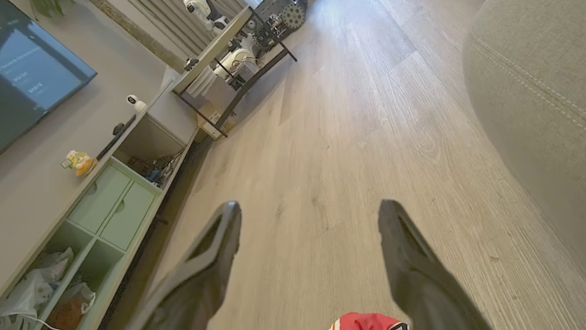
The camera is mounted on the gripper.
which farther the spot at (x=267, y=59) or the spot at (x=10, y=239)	spot at (x=267, y=59)
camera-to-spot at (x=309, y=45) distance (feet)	7.8
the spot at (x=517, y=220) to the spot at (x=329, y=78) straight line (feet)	4.1
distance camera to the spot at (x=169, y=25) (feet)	11.8
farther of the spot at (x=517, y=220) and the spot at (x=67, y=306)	spot at (x=67, y=306)
